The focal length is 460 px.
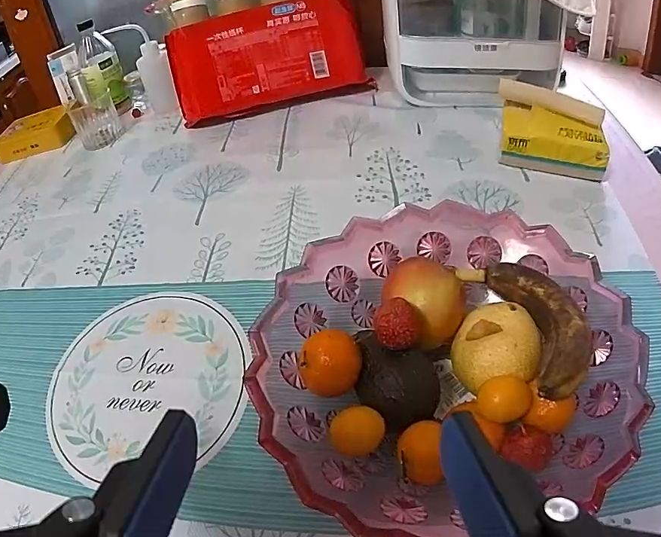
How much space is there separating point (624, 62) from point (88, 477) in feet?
11.64

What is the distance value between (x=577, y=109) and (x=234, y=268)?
430mm

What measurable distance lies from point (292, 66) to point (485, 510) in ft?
2.14

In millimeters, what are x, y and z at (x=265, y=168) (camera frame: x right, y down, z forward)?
(-81, -126, 563)

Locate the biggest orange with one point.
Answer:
[329, 361]

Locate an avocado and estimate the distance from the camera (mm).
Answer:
(395,380), 285 mm

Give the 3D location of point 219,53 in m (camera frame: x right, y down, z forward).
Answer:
(-0.157, -0.312, 0.601)

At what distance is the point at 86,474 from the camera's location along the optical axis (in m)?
0.30

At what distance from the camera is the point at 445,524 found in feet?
0.72

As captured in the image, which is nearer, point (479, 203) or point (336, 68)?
point (479, 203)

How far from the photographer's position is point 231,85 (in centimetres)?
62.4

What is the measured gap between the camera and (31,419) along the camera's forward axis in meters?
0.34

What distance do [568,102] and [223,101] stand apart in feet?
1.54

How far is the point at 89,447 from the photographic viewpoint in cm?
32.3

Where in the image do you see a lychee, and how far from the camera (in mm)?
(397, 323), 282 mm

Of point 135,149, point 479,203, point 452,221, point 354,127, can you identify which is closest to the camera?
point 452,221

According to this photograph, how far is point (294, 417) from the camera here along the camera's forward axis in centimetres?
27.8

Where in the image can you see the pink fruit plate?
(629, 380)

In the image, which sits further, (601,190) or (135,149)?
(135,149)

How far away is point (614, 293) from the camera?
292 mm

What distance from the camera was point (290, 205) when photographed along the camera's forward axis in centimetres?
50.3
